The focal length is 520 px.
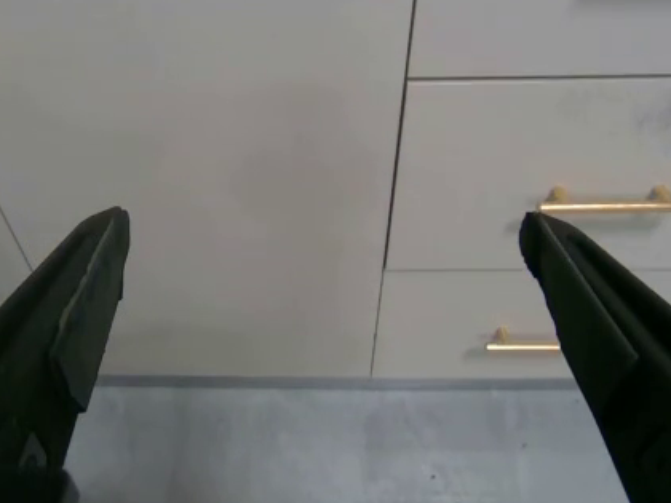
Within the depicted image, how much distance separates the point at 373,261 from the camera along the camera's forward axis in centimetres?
49.0

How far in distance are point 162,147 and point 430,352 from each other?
14.56 inches

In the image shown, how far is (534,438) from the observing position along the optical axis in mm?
681

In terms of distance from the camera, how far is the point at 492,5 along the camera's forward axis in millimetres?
332

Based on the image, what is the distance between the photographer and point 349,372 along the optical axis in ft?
2.053

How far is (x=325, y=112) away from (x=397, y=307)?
0.236m

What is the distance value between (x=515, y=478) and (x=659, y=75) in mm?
494

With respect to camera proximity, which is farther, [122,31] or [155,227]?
[155,227]

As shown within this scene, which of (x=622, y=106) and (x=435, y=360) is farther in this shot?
(x=435, y=360)

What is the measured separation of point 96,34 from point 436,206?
11.55 inches

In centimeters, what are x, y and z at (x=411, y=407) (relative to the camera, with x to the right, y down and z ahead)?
(9.9, 20.7, 70.0)

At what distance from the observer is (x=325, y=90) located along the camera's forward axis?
0.366 m

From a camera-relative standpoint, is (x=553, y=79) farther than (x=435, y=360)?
No

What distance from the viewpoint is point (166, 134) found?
1.268 ft

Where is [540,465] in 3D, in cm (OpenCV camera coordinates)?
(25.4, 26.6, 66.8)

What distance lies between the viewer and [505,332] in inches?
22.50

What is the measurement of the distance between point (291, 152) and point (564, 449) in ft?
1.754

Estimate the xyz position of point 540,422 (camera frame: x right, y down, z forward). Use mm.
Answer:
(261, 218, 687)

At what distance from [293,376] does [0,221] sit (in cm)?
36.1

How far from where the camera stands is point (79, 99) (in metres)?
0.363

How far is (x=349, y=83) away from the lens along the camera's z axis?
36.3 centimetres
